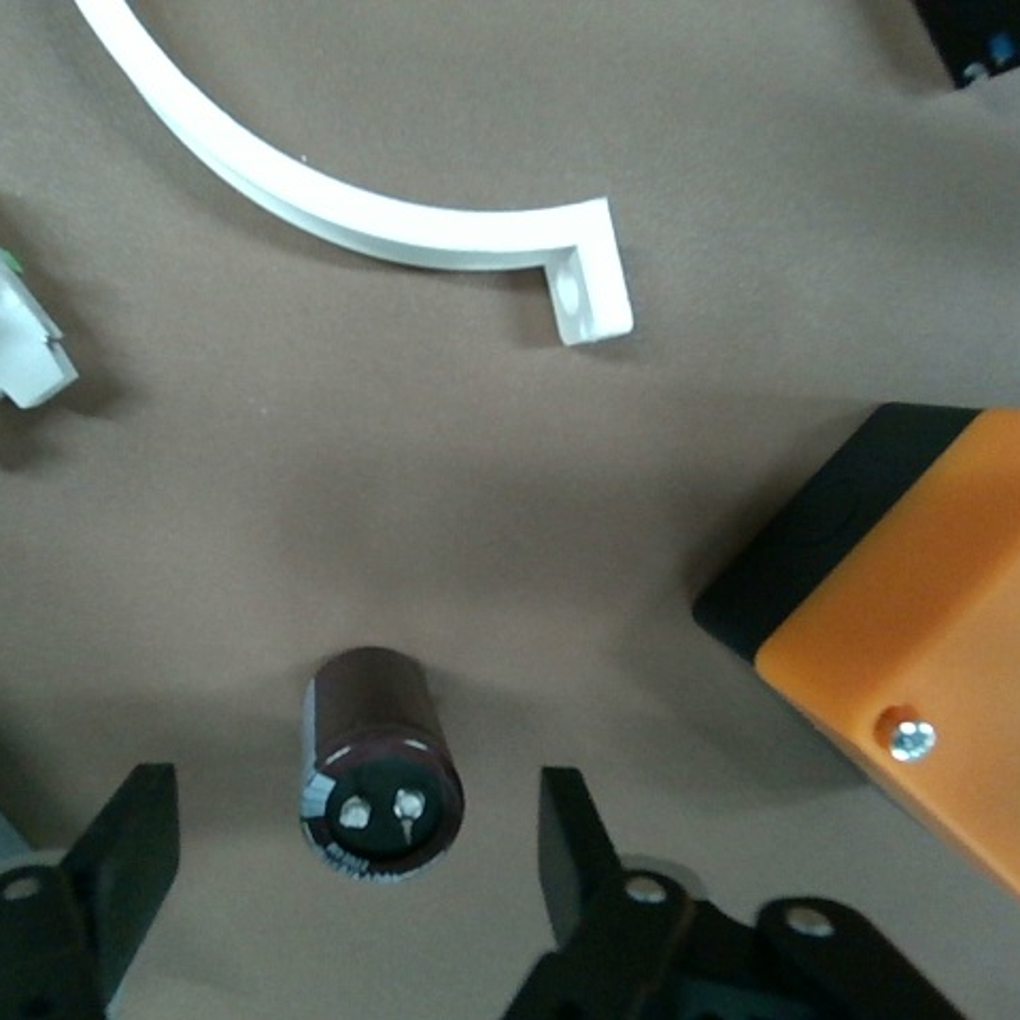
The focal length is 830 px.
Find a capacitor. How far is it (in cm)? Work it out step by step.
Position in the image: (383, 772)
Endpoints: (302, 763), (453, 763)
Span in the image = 453 - 302 = 151 px
Actual span ≈ 2.8 cm
Distance = focal length × actual span / span in the image = 830 × 2.8 / 151 = 15.4 cm
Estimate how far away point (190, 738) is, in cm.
18.9
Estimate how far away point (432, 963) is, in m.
0.209
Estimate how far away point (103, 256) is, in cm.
16.6
